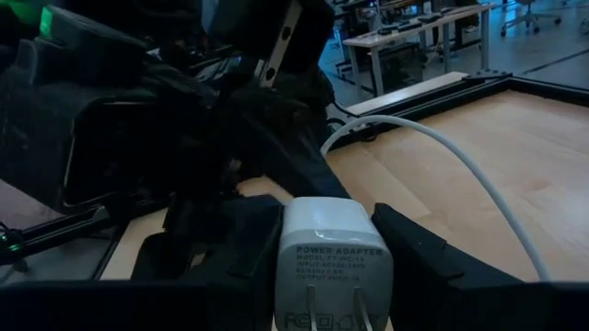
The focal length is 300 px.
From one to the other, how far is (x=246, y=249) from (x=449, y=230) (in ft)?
0.930

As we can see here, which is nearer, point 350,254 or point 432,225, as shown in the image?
point 350,254

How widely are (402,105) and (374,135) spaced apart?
10.3 cm

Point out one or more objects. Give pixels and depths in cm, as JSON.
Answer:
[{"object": "small white power adapter", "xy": [333, 253], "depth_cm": 7.4}]

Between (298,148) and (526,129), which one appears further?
(526,129)

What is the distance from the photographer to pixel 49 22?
4.41 inches

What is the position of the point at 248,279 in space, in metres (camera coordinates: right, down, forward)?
(-0.010, 0.024, 0.061)

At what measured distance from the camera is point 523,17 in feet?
13.644

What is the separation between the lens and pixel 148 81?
0.437 feet

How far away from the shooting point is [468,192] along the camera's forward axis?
0.334 m

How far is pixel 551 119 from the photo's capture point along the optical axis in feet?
1.370

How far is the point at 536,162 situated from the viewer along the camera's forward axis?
347 millimetres

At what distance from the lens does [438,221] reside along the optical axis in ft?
1.016

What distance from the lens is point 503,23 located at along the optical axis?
13.432ft

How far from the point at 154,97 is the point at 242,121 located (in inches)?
1.61

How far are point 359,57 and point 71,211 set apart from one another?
3.205 meters

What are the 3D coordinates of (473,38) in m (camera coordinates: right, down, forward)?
(2.272, -1.630, 3.771)

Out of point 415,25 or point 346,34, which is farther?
point 346,34
